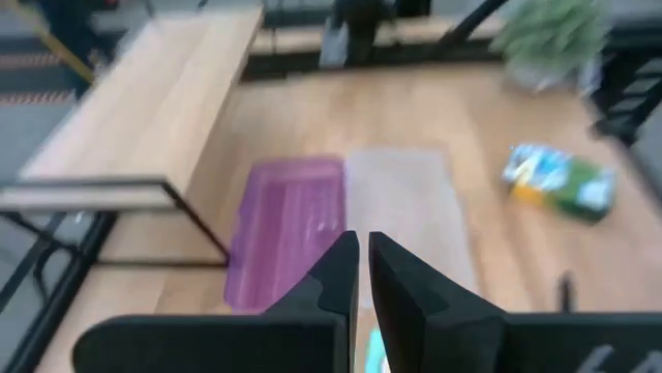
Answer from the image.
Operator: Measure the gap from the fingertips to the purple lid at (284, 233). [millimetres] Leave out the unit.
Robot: 332
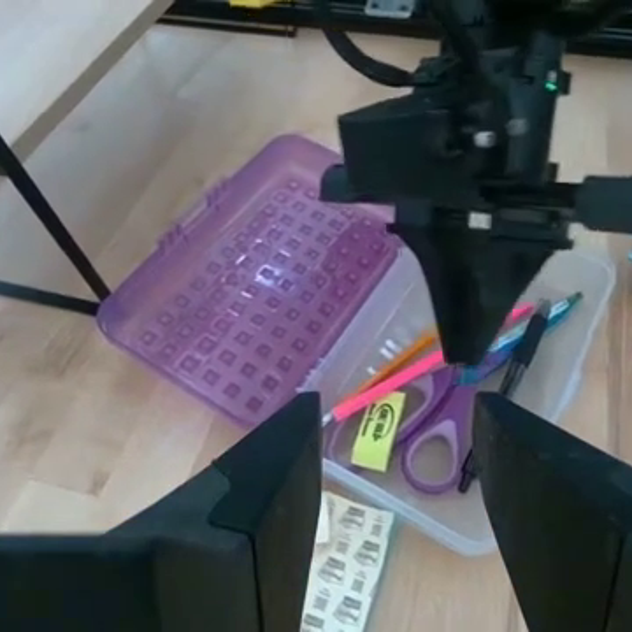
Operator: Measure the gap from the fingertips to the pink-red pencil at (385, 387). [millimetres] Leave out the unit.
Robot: 224
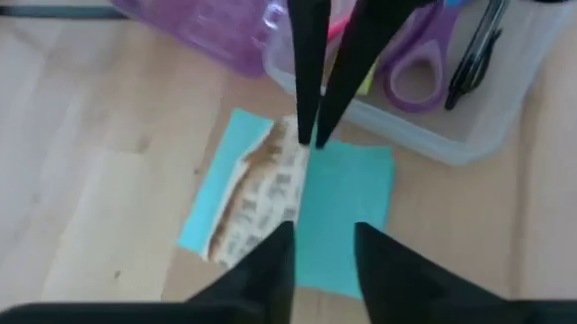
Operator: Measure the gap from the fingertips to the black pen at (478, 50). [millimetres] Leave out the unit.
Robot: 153
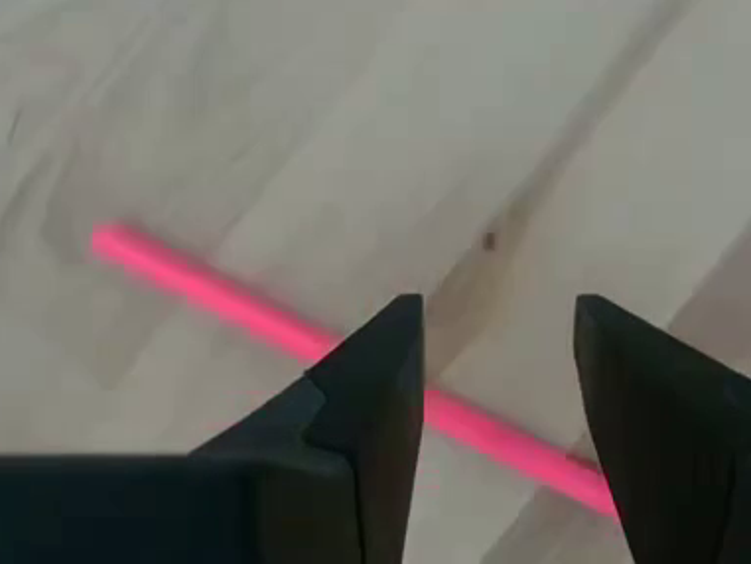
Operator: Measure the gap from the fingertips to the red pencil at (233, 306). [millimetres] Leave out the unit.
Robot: 70
